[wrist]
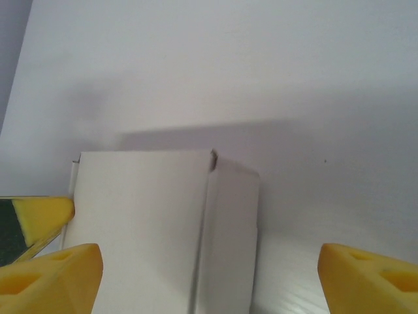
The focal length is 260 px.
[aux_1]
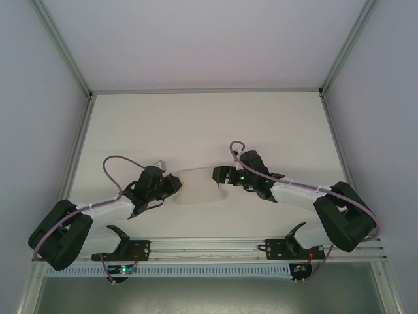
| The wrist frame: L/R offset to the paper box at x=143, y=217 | Left 0.038 metres. |
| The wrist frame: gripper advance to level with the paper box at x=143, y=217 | 0.044 metres. |
